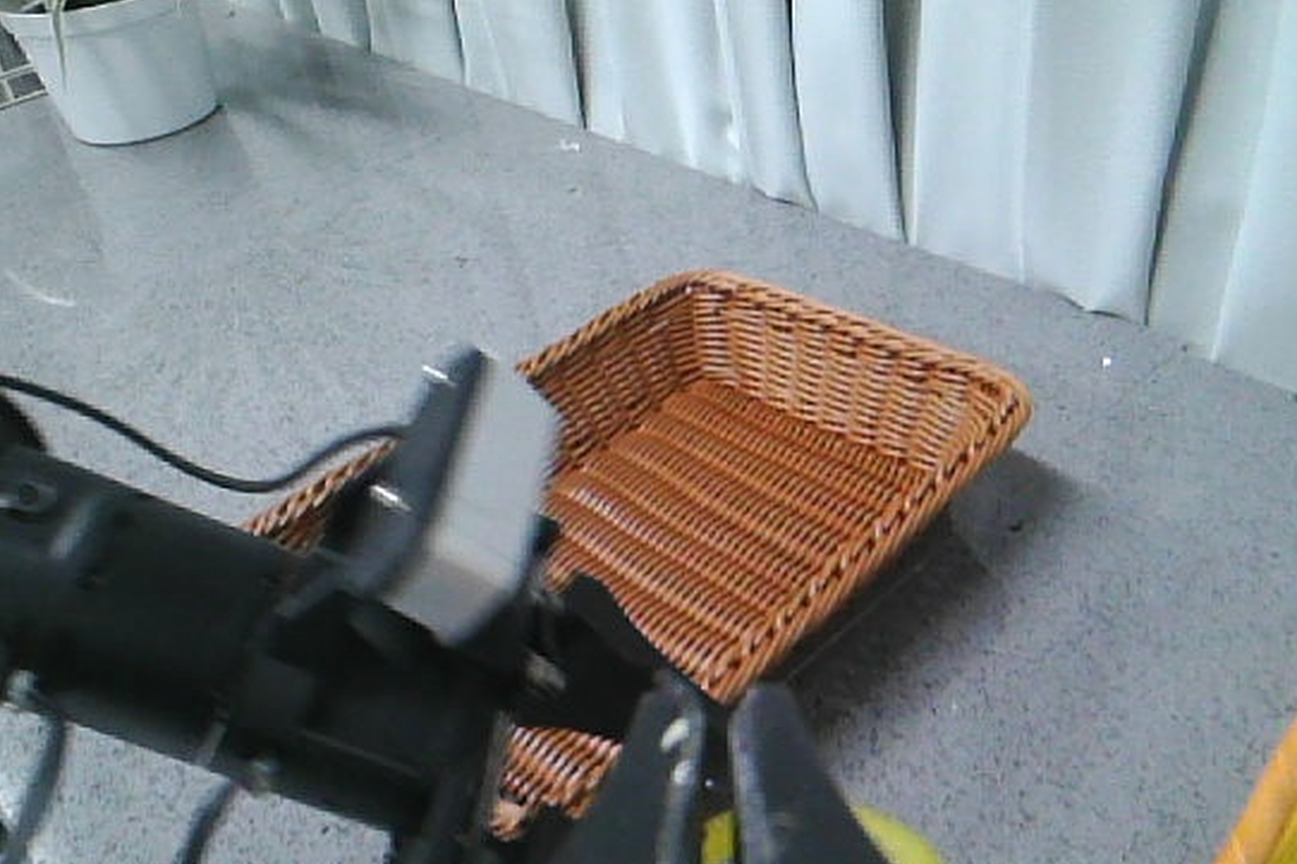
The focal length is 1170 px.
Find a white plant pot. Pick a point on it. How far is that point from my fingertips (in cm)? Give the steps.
Where the fingertips would meet: at (705, 772), depth ~ 11.7 cm
White plant pot: at (139, 82), depth ~ 108.3 cm
Forward = object depth - fingertip depth = 108.3 - 11.7 = 96.6 cm
Right of the fingertips ~ -51.2 cm
Down from the fingertips ~ -37.2 cm
Straight-line distance = sqrt(forward**2 + right**2 + down**2) = sqrt(96.6**2 + (-51.2)**2 + (-37.2)**2) = 115.5 cm
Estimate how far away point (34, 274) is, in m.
0.922
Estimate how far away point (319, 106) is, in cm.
114.8
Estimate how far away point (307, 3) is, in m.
1.329
